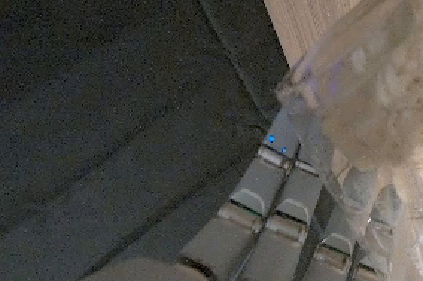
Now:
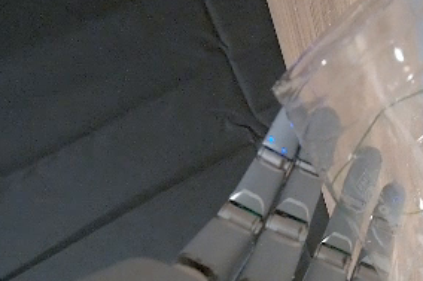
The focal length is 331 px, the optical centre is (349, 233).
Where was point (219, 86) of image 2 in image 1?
[227, 91]
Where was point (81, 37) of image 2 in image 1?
[95, 62]
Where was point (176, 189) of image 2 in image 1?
[197, 196]
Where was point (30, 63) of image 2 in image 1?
[53, 93]
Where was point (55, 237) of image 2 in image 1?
[94, 254]
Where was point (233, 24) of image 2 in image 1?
[233, 28]
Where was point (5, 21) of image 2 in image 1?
[26, 56]
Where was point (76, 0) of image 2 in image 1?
[87, 27]
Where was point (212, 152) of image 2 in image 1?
[226, 155]
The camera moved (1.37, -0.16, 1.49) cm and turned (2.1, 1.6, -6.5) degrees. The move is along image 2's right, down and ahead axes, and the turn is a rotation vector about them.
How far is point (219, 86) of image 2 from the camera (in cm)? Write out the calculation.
Same point in image 1: (227, 91)
Lens distortion: small, but non-square pixels can throw off triangulation
Depth by eye: about 44.8 cm
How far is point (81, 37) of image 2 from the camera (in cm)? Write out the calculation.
Same point in image 1: (95, 62)
Lens distortion: small, but non-square pixels can throw off triangulation
Depth by eye: about 34.9 cm
